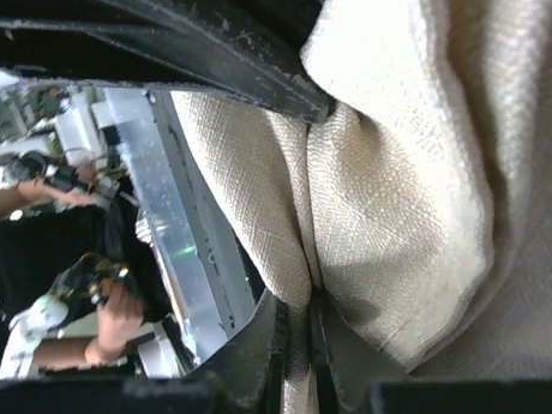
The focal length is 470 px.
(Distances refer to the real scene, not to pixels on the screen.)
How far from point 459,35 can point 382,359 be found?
0.188 feet

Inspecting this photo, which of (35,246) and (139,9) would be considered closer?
(139,9)

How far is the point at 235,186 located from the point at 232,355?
0.134ft

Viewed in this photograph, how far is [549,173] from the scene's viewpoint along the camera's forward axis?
2.76 inches

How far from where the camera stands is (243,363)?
84mm

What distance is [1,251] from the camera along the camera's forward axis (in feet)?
2.665

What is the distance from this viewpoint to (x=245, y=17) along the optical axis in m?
0.090

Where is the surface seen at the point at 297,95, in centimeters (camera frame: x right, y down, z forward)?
(0.4, -2.2, 9.5)

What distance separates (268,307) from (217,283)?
23.6 centimetres

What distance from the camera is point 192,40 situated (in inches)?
3.54

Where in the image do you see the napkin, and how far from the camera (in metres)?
(543, 180), 0.072 metres

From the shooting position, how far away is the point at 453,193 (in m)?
0.085

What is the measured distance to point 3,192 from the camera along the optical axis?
0.896m

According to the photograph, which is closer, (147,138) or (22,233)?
(147,138)

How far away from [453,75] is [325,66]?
2.4 centimetres

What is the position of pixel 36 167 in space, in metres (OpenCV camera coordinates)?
(-0.408, -0.067, 0.832)

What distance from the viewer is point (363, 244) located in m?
0.111

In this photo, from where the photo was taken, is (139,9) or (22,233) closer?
(139,9)
